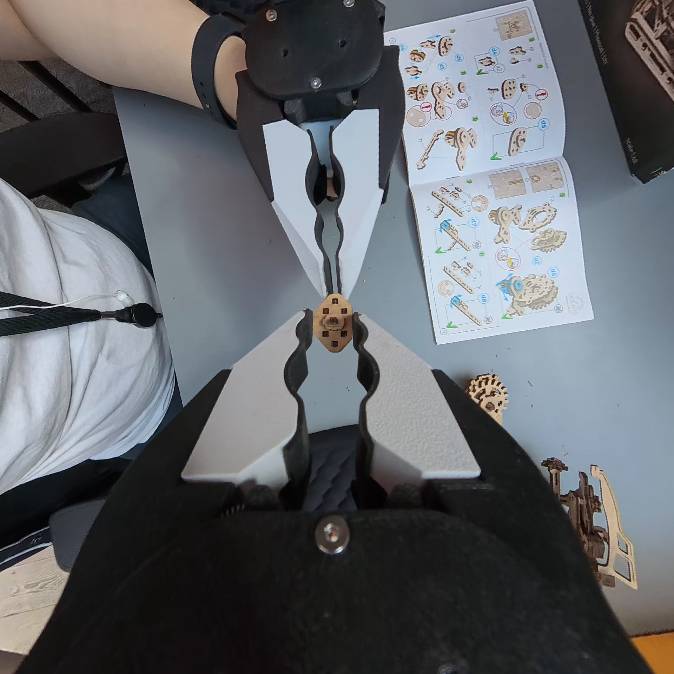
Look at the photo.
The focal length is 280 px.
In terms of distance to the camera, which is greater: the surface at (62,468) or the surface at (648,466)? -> the surface at (62,468)
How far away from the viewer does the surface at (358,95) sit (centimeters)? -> about 15.3 cm
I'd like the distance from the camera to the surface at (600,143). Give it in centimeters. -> about 26.0 cm
